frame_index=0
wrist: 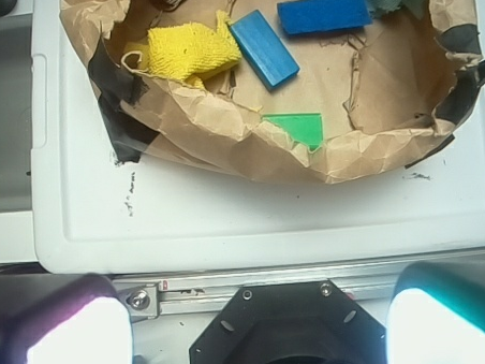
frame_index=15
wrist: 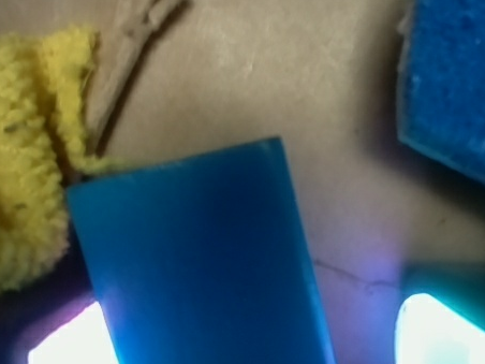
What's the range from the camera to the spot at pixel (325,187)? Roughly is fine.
3 inches, roughly.

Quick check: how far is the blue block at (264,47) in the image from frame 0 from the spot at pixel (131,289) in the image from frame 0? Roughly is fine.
I get 9 inches.

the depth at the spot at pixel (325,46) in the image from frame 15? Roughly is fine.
Around 3 inches.

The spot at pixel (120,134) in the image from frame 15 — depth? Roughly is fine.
The camera is 3 inches from the spot at pixel (120,134) in the image from frame 15.

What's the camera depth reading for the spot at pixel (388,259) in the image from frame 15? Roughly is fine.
It's 3 inches away.

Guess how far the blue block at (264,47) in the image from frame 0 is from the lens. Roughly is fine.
Its depth is about 12 inches.

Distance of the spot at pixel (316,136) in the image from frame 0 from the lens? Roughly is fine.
About 11 inches from the camera.

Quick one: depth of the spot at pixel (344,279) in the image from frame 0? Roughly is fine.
12 inches, roughly.

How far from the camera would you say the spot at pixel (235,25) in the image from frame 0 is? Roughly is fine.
12 inches.

